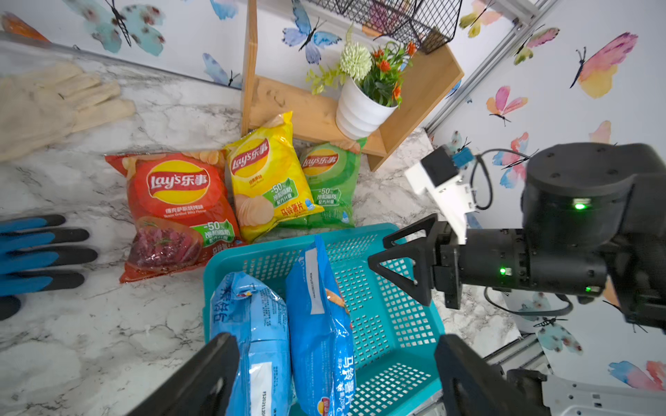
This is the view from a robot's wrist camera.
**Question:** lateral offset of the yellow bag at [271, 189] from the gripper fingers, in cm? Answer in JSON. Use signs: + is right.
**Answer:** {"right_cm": -10.6}

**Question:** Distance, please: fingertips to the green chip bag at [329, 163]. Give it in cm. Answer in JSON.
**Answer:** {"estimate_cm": 39.1}

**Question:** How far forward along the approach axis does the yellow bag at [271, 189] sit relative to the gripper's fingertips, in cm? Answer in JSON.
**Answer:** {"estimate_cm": 29.7}

